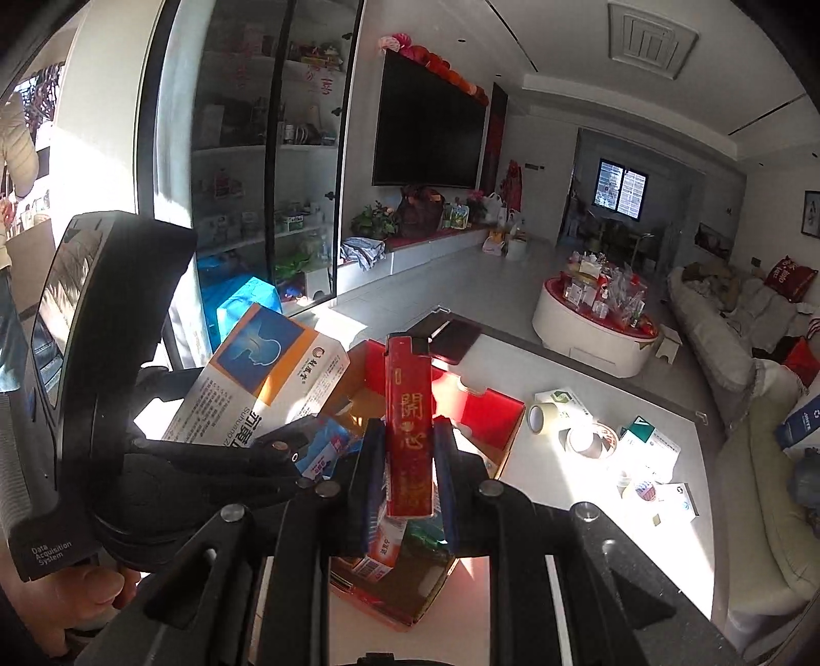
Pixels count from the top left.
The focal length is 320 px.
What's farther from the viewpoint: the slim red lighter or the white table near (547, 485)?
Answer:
The white table
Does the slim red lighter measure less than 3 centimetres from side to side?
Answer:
Yes
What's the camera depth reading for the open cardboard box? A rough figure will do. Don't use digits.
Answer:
Forty centimetres
